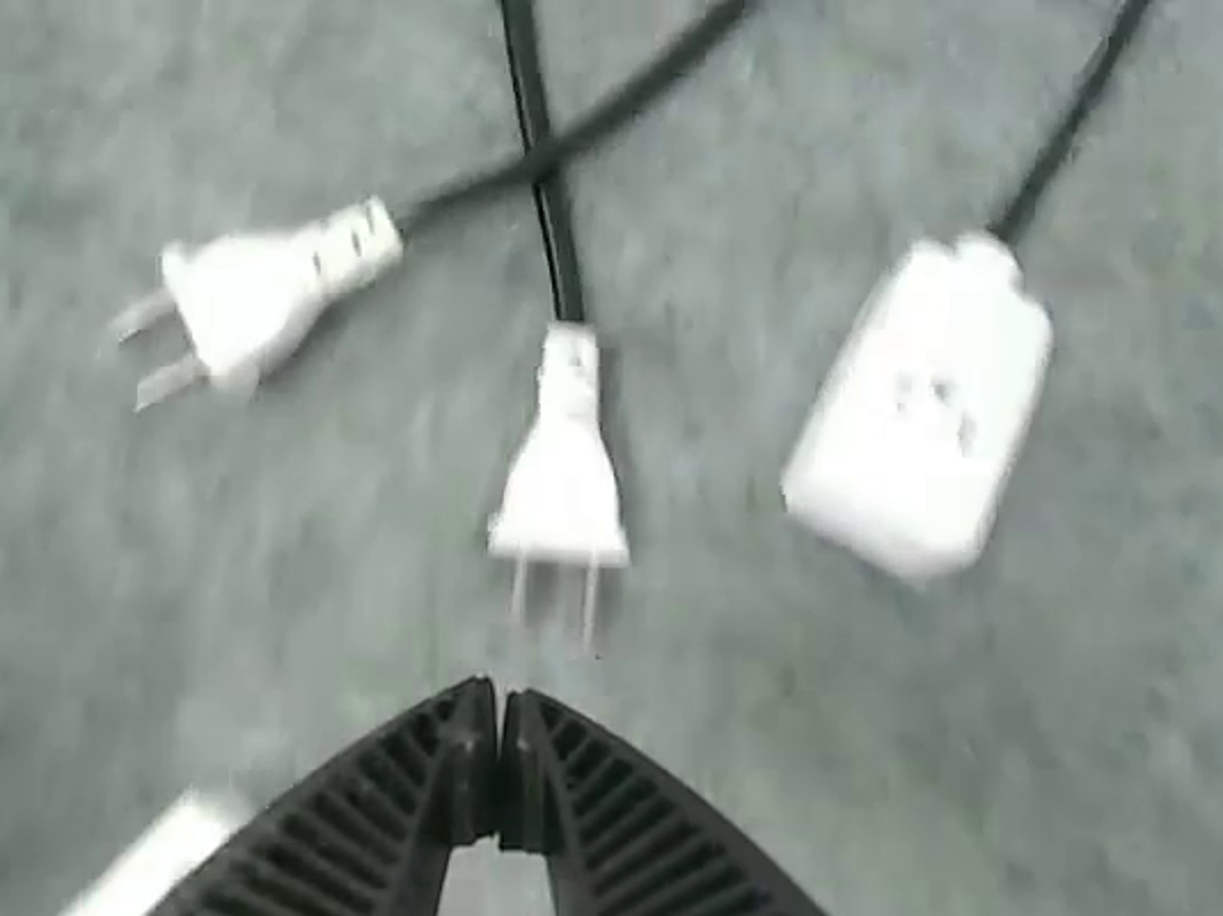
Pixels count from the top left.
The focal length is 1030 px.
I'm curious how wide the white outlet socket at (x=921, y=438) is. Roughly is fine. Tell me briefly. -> Just about 0.03 metres.
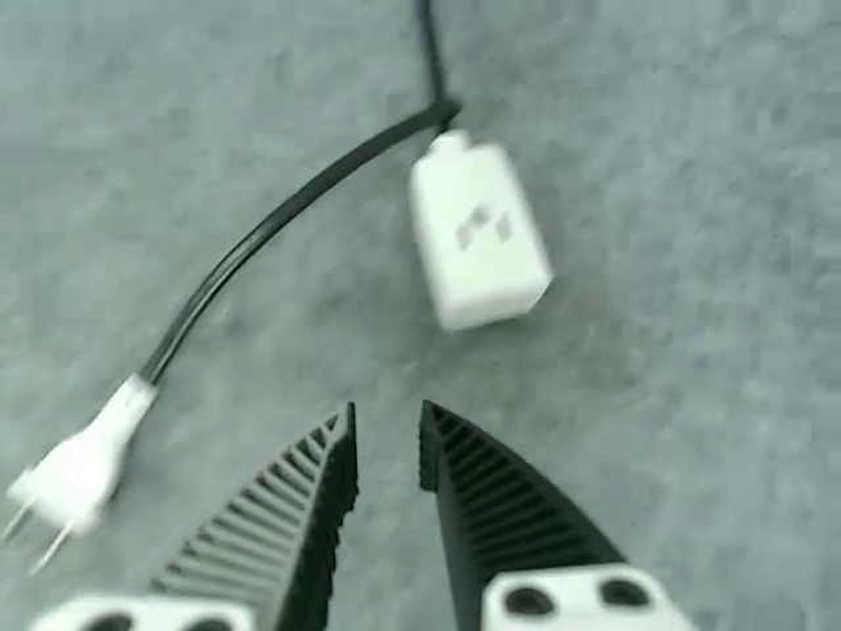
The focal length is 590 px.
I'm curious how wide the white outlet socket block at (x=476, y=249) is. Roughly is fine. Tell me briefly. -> Just about 0.03 metres.
